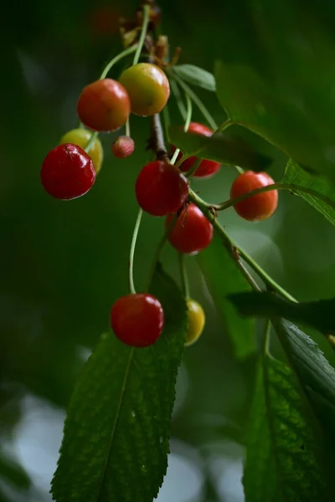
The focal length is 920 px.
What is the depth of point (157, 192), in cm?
29.1
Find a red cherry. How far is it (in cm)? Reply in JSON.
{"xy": [67, 171], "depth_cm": 29.8}
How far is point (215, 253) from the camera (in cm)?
38.7
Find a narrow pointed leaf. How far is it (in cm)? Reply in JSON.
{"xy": [123, 413], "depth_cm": 33.0}
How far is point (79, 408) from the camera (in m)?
0.331
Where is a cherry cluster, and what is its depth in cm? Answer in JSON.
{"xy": [149, 186], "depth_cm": 29.2}
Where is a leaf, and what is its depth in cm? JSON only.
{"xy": [281, 443], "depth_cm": 33.5}
